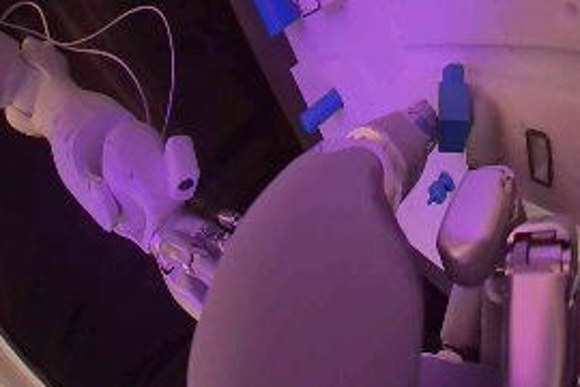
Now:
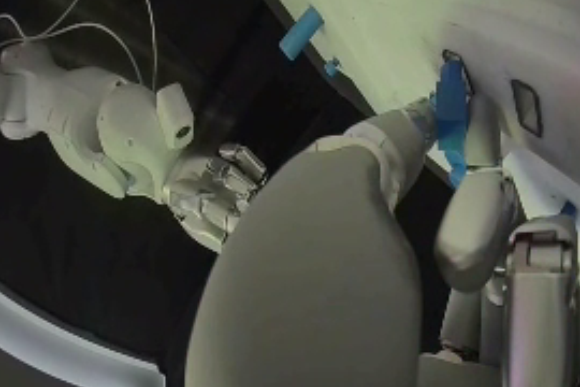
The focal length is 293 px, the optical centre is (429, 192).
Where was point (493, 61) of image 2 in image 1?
[510, 113]
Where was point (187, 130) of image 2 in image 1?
[191, 184]
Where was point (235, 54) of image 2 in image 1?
[237, 147]
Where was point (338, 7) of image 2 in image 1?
[359, 93]
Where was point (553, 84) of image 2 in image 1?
[562, 125]
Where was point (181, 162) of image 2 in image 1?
[177, 216]
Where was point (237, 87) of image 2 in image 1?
[234, 179]
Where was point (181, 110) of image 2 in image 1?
[188, 163]
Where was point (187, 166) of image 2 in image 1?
[182, 222]
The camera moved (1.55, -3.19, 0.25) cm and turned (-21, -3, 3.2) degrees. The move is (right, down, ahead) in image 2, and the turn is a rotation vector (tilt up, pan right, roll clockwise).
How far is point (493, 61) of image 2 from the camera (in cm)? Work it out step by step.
In image 1: (510, 113)
Lens distortion: too large to triangulate
Estimated depth ≈ 10.1 cm
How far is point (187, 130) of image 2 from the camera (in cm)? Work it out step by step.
In image 1: (191, 184)
Lens distortion: too large to triangulate
Estimated depth ≈ 26.0 cm
